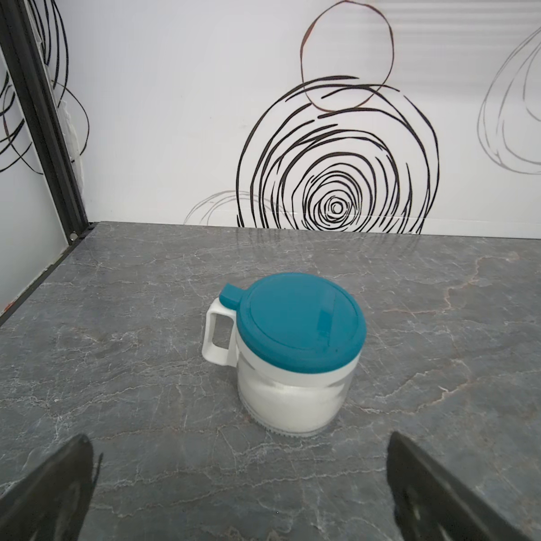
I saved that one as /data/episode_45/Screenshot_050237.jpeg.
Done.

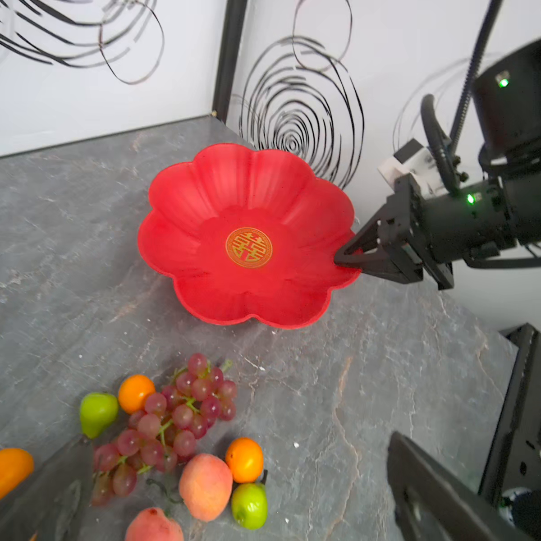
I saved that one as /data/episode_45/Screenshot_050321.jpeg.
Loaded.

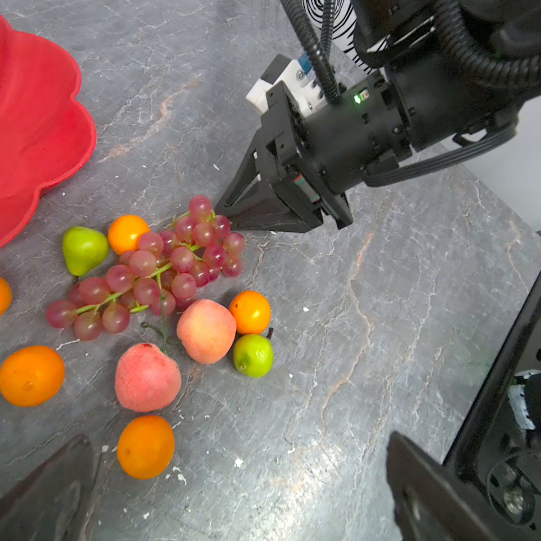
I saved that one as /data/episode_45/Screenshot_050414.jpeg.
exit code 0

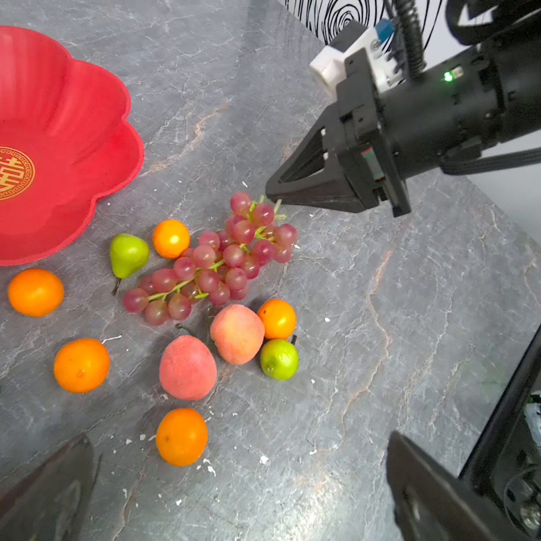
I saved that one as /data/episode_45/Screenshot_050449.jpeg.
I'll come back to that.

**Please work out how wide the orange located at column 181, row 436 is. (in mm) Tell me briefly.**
Roughly 33 mm.

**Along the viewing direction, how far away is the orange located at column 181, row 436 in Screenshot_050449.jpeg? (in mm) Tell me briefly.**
The camera is 188 mm from the orange located at column 181, row 436 in Screenshot_050449.jpeg.

